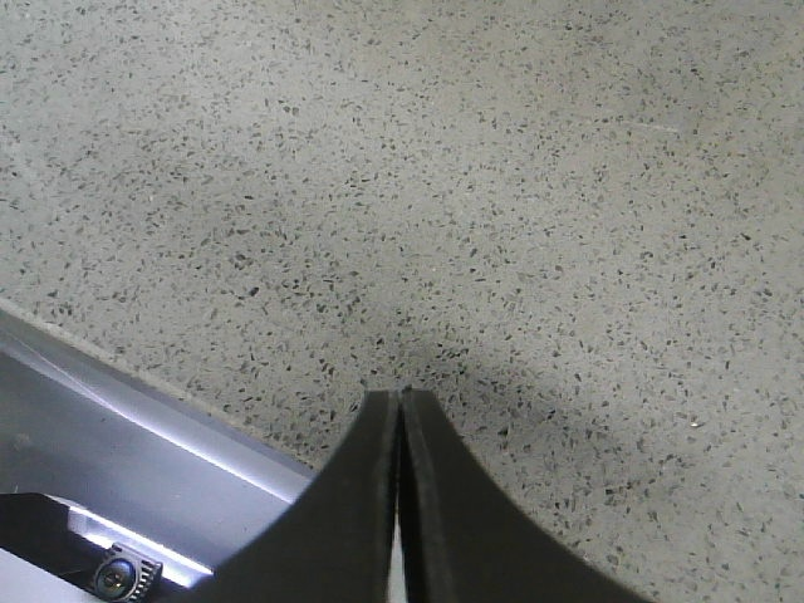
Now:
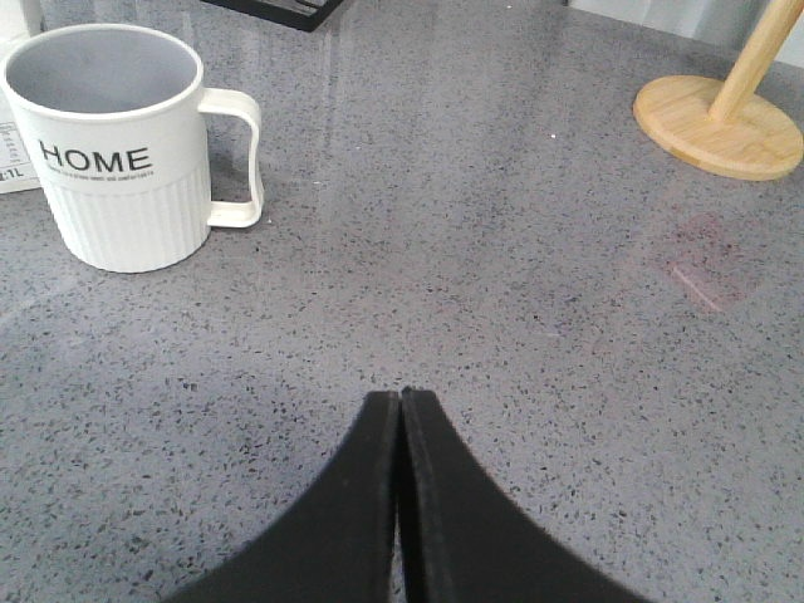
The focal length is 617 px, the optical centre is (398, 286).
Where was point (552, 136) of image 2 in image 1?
out of view
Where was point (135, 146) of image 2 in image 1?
out of view
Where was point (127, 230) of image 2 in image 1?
out of view
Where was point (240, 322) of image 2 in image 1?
[346, 44]
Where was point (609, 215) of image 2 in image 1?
out of view
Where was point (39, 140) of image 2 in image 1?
out of view
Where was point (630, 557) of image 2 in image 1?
[768, 337]
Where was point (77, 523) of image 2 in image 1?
[179, 234]
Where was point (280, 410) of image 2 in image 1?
[389, 146]
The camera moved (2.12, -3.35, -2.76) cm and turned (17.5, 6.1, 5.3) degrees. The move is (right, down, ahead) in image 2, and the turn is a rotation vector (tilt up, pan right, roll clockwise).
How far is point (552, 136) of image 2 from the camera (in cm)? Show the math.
Same point in image 1: out of view, so can't triangulate
Depth by eye ≈ 46.5 cm
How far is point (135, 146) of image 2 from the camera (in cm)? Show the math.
Same point in image 1: out of view, so can't triangulate
Depth by eye ≈ 26.8 cm
